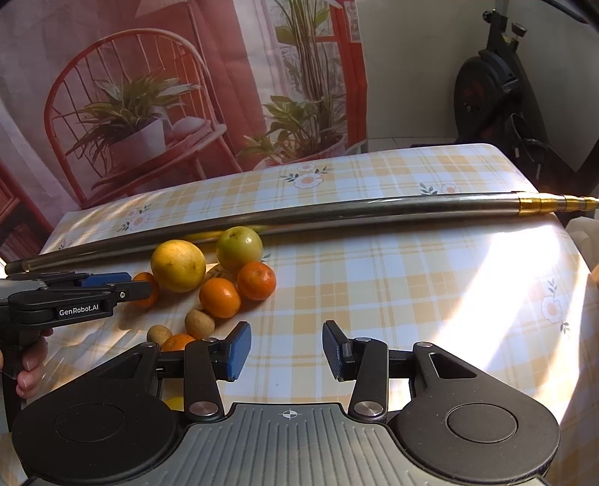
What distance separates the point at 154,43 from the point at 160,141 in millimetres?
249

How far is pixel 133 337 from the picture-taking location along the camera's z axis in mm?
264

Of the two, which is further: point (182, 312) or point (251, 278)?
point (182, 312)

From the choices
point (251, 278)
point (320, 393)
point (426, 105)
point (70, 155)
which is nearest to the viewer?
point (320, 393)

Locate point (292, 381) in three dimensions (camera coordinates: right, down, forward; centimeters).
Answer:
(0.5, 9.5, 20.8)

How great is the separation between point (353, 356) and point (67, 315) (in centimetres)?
18.8

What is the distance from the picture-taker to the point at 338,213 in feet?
0.911

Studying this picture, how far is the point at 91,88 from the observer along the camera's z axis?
404 mm

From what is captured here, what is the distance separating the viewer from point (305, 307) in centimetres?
24.7

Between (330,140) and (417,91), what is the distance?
63.2 cm

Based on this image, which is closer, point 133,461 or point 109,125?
point 133,461

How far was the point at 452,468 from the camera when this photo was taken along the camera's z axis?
34mm

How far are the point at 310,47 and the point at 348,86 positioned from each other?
187mm

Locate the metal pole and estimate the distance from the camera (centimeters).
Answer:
(300, 221), 28.6 centimeters

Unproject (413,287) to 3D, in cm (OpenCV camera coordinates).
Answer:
(11.4, 2.4, 23.5)

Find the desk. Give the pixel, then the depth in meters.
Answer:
(505, 269), 0.218 meters

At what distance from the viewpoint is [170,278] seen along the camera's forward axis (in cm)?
25.4

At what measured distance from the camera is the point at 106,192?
586mm

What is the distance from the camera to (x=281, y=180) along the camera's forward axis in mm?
382
